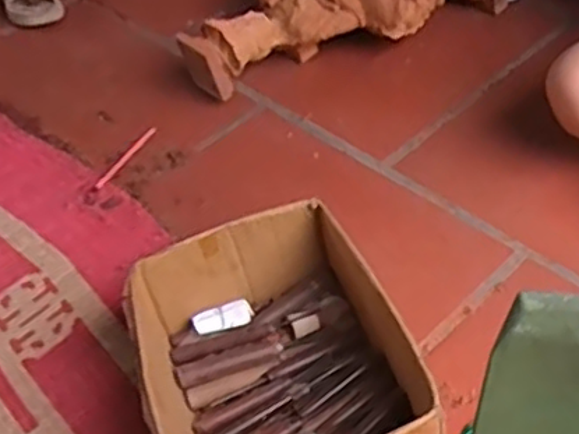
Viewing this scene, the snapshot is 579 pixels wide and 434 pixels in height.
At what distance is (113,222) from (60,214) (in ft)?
0.252

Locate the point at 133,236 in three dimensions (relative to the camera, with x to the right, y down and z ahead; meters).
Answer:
(-0.200, 0.031, 1.101)

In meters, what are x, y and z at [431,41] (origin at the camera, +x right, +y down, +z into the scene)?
(0.235, -0.284, 1.301)

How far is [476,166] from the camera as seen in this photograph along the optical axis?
1.114m

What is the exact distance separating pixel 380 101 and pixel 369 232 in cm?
31.1

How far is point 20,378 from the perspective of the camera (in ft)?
3.181

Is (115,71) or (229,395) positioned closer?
(229,395)

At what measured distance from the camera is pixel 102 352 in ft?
3.169

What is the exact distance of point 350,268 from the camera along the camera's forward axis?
0.854 meters

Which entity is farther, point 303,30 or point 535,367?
point 303,30

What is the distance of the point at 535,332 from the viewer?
36.4 cm

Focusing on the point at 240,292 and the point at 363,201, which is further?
the point at 363,201

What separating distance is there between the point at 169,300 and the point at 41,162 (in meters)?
0.421

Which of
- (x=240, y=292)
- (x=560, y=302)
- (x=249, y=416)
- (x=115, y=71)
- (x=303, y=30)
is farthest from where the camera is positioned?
(x=115, y=71)

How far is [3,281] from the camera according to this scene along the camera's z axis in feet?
3.510

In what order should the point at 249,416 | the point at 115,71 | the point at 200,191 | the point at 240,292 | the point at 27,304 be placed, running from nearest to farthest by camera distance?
the point at 249,416
the point at 240,292
the point at 27,304
the point at 200,191
the point at 115,71

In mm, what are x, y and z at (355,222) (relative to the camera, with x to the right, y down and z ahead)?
(90, 8, 1060)

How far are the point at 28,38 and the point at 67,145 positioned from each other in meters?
0.316

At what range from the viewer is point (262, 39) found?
1.261 meters

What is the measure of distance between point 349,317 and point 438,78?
1.685 feet

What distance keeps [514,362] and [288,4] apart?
38.54 inches

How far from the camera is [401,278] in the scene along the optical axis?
1.001 meters

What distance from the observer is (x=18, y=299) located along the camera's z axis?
1043 mm
